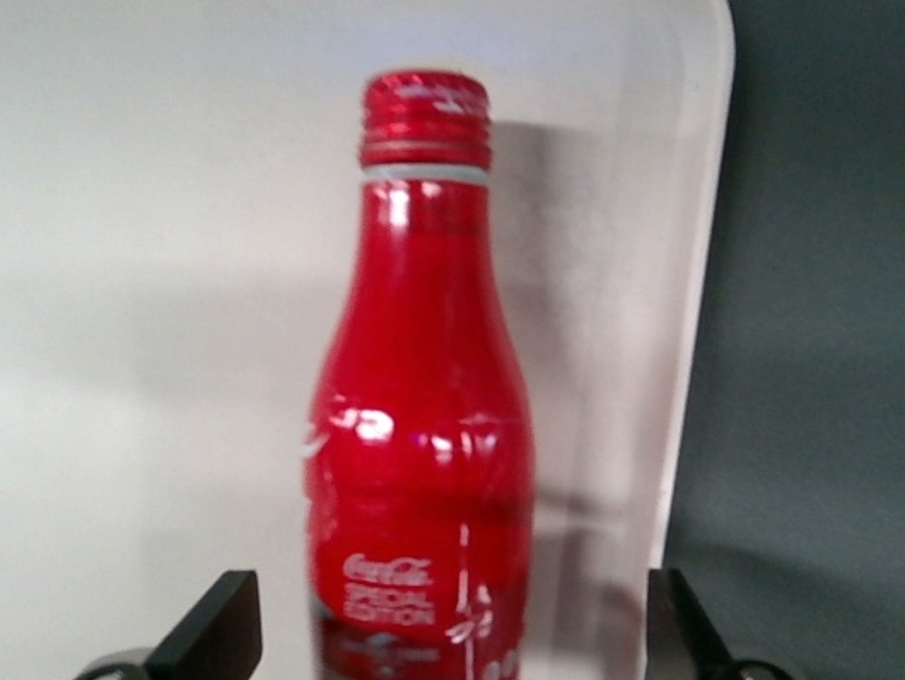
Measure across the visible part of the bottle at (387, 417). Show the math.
Actual size ≈ 5.0 cm
Opposite edges: (311, 417), (528, 417)
Apparent size = 528 - 311 = 217 px
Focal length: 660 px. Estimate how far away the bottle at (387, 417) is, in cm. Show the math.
Distance from the camera = focal length × actual size / apparent size = 660 × 5.0 / 217 = 15.2 cm
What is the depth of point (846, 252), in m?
0.173
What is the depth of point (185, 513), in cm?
21.2
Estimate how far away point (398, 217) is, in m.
0.146
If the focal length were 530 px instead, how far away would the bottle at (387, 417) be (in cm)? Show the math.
Distance from the camera = focal length × actual size / apparent size = 530 × 5.0 / 217 = 12.2 cm
